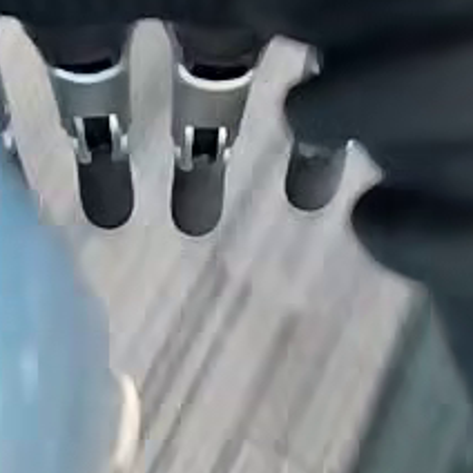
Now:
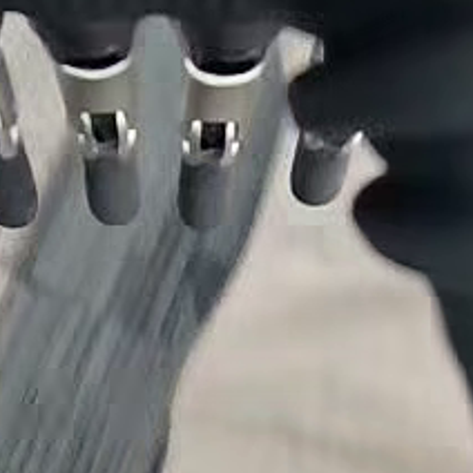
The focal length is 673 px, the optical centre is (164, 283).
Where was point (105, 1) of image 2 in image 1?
on the gripper
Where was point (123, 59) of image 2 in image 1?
on the gripper
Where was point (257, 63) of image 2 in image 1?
on the gripper
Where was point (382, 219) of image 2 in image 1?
on the gripper
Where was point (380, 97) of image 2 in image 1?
on the gripper
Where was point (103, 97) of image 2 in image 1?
on the gripper
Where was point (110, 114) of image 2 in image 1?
on the gripper
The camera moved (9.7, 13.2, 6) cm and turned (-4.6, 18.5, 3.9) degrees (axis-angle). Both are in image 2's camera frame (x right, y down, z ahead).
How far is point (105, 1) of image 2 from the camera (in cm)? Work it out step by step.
In image 1: it moves with the camera, so can't triangulate
Depth ≈ 8.6 cm
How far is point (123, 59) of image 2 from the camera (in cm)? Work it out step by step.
In image 1: it moves with the camera, so can't triangulate
Depth ≈ 14.1 cm
